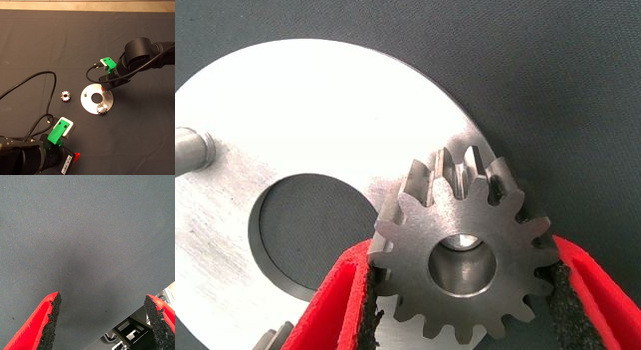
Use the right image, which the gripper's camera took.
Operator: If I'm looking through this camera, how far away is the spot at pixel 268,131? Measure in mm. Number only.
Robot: 124
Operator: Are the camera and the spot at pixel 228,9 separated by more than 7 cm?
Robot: yes
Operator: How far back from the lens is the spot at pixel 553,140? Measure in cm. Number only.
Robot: 12.0
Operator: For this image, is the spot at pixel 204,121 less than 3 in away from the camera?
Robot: no
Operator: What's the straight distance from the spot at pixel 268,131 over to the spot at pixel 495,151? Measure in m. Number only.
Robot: 0.073
